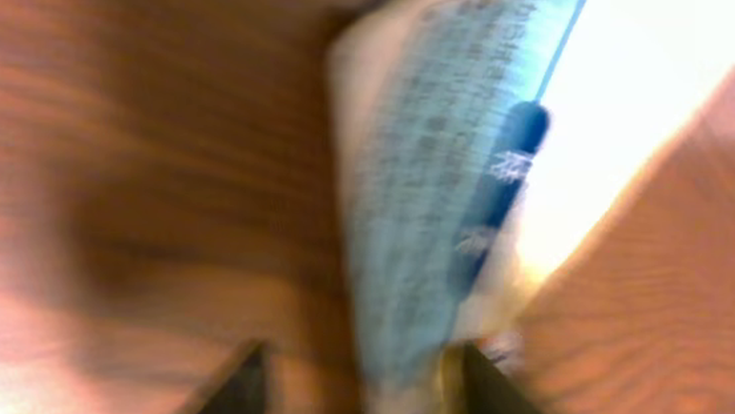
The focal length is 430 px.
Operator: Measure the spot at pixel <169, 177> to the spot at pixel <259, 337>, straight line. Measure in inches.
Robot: 2.3 inches
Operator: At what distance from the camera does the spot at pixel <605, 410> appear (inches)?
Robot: 11.6 inches
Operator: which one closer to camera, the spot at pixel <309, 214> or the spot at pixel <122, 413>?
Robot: the spot at pixel <122, 413>
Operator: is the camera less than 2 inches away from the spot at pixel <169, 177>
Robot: nope
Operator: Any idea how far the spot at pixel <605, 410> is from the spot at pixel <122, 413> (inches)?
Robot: 11.8 inches
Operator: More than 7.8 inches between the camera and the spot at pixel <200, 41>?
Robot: nope
